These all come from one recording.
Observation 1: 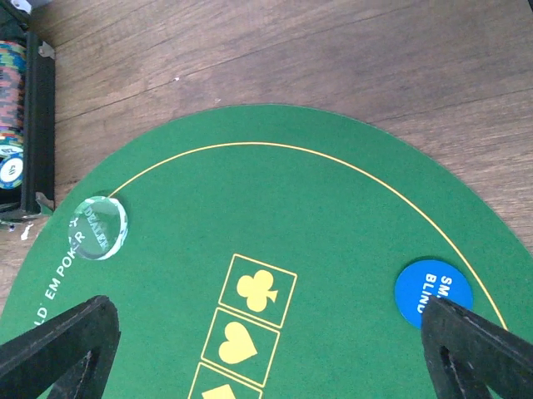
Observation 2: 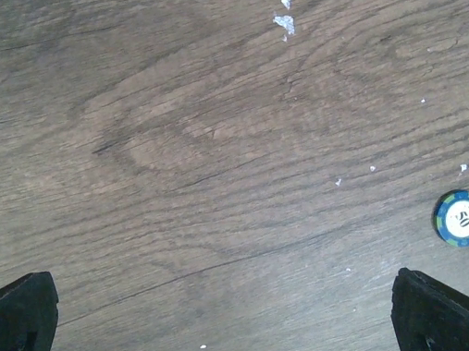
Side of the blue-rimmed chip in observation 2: right.
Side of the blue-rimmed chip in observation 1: left.
